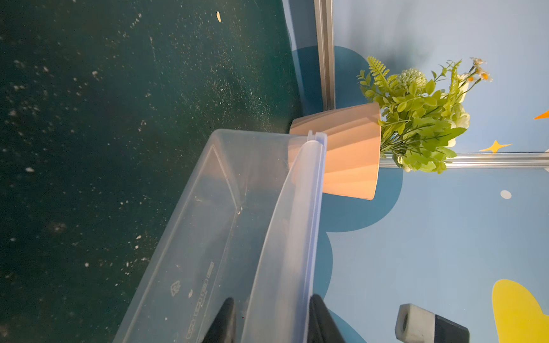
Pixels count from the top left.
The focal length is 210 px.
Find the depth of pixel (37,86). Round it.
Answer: 9cm
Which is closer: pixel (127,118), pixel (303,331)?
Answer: pixel (303,331)
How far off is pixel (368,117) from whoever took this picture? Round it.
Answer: 40cm
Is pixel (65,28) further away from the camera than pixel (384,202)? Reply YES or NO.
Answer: NO
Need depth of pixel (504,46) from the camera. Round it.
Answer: 39cm
